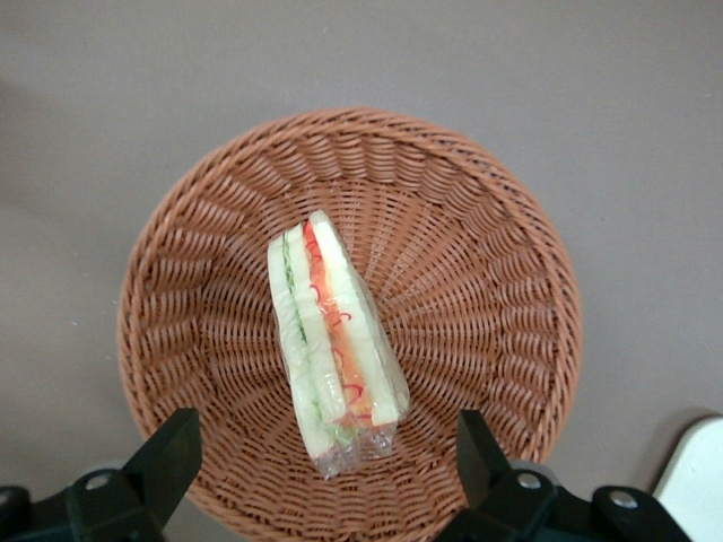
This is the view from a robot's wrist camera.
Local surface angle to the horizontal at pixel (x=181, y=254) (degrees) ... 61
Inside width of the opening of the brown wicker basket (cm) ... 26.4
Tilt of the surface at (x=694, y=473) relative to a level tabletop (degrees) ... 3
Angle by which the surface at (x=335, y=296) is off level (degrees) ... 40
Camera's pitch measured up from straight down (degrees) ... 5
